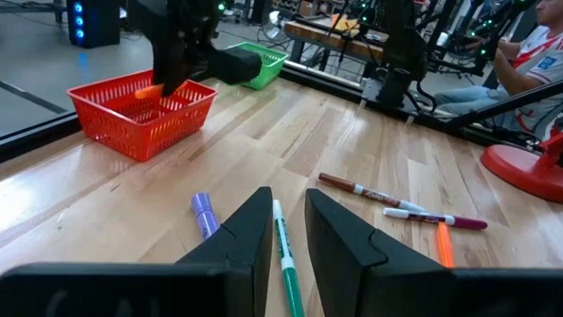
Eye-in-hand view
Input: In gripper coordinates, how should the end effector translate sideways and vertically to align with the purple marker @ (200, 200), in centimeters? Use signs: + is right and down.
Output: -7.5, 9.1
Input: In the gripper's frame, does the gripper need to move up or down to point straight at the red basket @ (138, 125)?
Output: down
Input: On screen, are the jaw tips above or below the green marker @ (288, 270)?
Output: above
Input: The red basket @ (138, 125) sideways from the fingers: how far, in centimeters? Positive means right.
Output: -14.3
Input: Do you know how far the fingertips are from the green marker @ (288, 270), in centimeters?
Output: 16.6
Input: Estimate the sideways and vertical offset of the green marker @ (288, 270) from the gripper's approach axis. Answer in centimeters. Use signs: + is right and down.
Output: 0.8, 12.4
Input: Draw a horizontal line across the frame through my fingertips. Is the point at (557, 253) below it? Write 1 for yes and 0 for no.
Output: 1
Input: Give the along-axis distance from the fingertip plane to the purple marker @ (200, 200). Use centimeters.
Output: 16.7
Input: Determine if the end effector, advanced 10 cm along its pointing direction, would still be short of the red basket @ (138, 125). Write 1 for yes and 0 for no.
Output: 1
